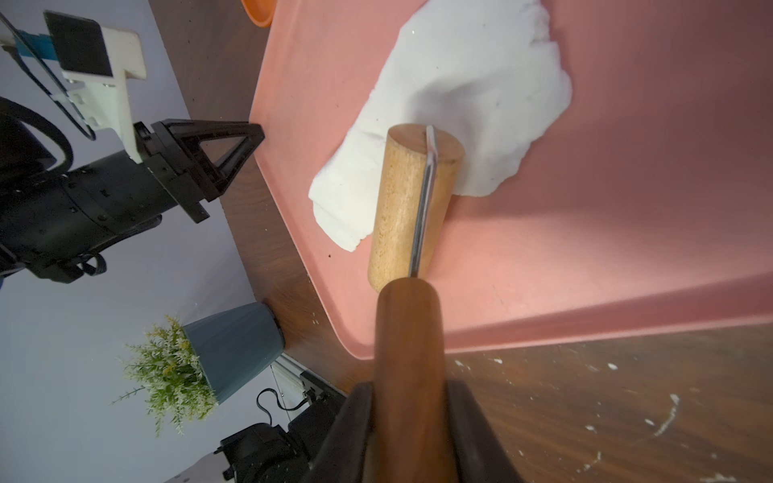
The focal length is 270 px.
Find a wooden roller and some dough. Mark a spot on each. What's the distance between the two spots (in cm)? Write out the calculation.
Wooden roller: at (412, 200), depth ≈ 12.1 cm
Dough: at (460, 95), depth ≈ 13.5 cm
Offset in the image plane ≈ 5.6 cm
Depth offset = 13.5 - 12.1 = 1.4 cm
Distance = √(offset in the image plane² + depth offset²) = √(5.6² + 1.4²) = 5.8 cm
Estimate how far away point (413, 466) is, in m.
0.060
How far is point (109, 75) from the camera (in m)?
0.195
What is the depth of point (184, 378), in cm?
45.3
